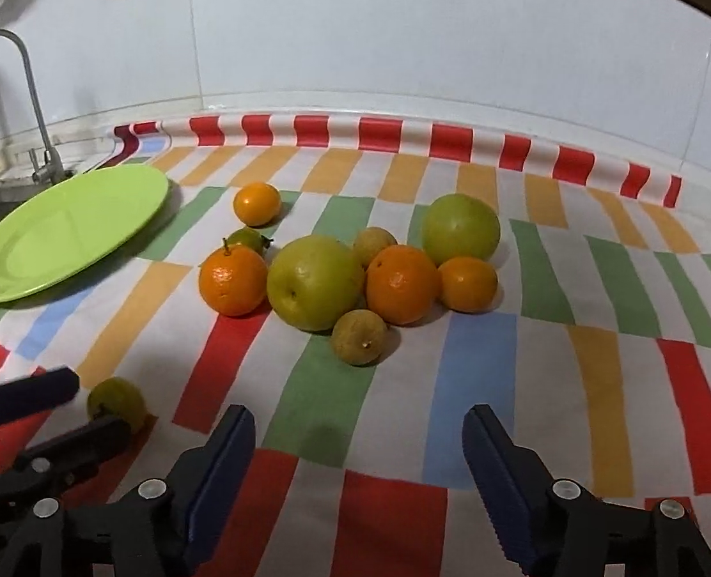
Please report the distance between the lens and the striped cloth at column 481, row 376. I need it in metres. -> roughly 0.187 m
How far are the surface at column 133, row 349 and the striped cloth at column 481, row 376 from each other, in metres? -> roughly 0.190 m
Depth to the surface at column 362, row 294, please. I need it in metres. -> roughly 0.204 m
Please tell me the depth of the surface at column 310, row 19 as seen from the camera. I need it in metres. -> roughly 0.346 m
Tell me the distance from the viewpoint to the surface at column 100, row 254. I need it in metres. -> roughly 0.238 m
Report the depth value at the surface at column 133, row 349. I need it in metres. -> roughly 0.198 m
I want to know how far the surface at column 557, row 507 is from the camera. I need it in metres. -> roughly 0.066 m
